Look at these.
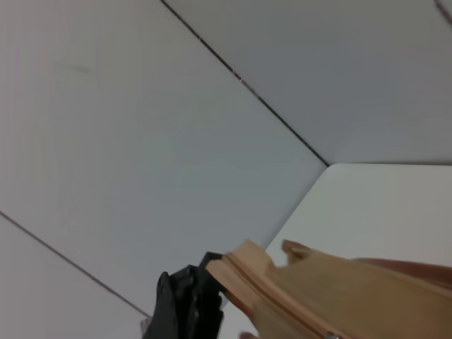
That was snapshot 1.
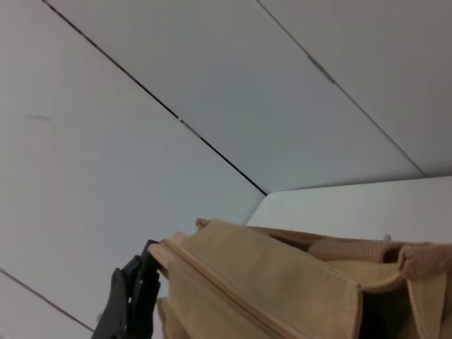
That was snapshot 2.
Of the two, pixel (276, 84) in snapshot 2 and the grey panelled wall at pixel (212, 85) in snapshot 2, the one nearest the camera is pixel (276, 84) in snapshot 2.
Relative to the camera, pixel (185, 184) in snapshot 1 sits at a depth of 72.2 cm.
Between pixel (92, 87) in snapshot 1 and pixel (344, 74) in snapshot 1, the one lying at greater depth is pixel (92, 87) in snapshot 1.
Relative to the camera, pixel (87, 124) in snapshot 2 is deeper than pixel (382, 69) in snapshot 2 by 32.8 cm.
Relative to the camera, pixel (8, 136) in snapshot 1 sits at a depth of 62.4 cm.
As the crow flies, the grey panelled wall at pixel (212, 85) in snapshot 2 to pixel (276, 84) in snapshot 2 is 13.6 cm.
